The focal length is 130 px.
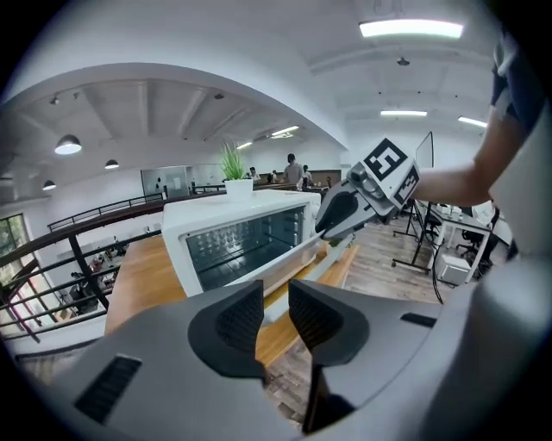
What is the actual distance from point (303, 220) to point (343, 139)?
169.10 inches

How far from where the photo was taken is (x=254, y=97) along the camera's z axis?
4.184 ft

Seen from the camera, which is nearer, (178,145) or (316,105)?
(316,105)

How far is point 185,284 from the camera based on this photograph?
174mm

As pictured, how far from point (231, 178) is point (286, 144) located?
18.411ft

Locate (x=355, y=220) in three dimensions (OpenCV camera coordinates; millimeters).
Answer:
(129, 4, 190)

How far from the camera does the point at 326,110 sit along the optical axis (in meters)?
2.395

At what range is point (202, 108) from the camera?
107.49 inches

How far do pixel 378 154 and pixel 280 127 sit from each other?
199.24 inches

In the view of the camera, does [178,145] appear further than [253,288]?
Yes

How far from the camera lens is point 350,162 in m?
3.960

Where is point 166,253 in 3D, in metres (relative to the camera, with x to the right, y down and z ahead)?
(-0.552, 0.182, 0.535)

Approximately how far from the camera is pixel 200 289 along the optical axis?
0.662ft

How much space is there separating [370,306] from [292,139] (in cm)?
579.1

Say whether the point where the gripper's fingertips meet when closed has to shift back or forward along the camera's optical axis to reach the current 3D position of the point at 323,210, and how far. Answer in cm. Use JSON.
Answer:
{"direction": "forward", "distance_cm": 13.2}

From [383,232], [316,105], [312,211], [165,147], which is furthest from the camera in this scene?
[165,147]

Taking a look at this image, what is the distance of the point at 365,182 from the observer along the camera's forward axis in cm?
18.2

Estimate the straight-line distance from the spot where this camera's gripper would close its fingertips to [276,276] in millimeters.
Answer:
265

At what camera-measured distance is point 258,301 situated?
0.088 metres

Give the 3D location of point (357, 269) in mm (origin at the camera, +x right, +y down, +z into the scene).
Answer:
(1068, 670, 1473)

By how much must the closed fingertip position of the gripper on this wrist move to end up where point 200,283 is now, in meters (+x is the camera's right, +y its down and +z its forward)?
(-0.146, 0.069, 0.097)

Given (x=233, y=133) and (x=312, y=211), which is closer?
(x=312, y=211)

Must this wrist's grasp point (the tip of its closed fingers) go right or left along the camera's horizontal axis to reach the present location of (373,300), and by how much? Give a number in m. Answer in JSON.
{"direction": "right", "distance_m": 0.042}

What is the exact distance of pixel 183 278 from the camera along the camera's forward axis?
0.169 m

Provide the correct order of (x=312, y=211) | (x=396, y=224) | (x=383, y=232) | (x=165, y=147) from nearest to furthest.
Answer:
(x=312, y=211) → (x=383, y=232) → (x=396, y=224) → (x=165, y=147)

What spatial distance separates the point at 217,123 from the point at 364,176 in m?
5.179

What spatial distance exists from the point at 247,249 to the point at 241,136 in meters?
5.735
